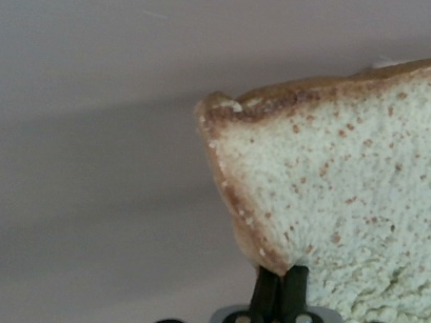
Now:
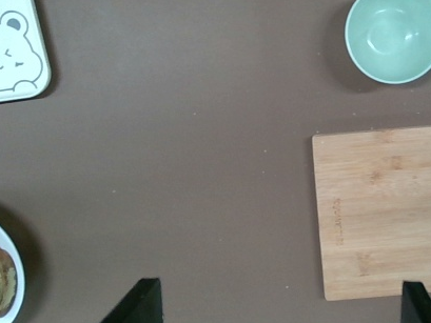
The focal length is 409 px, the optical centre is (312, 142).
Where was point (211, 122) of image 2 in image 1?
[191, 35]
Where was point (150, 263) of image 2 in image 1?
[70, 310]
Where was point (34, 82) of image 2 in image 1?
out of view
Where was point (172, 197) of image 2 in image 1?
[111, 186]
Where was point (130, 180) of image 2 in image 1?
[10, 159]
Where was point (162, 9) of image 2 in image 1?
out of view
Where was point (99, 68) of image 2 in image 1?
out of view
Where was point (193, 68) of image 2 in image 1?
out of view
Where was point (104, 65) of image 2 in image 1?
out of view
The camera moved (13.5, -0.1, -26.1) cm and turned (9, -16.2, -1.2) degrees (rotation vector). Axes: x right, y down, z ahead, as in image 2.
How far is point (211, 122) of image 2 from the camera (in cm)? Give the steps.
Match in image 1: (191, 35)
Lens distortion: small
With the camera's turn undone = (191, 35) rotated by (-9, 16.2, 1.2) degrees = (313, 104)
Disparity in x = 313 - 211 = 102 px
Pixels from centre = 313 - 312 = 1 px
Depth = (focal length * move right - pixels from centre * move ahead) / disparity = (409 * 13.5 - 1 * (-26.1)) / 102 = (5521.5 - (-26.1)) / 102 = 5547.6 / 102 = 54.4 cm
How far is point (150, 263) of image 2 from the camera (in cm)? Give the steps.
Match in image 1: (70, 310)
Lens distortion: small
With the camera's turn undone = (70, 310) rotated by (-9, 16.2, 1.2) degrees = (192, 361)
Disparity in y = 361 - 263 = 98 px
Pixels from centre = 361 - 142 = 219 px
Depth = (focal length * move down - pixels from centre * move ahead) / disparity = (409 * (-0.1) - 219 * (-26.1)) / 98 = (-40.9 - (-5715.9)) / 98 = 5675 / 98 = 57.9 cm
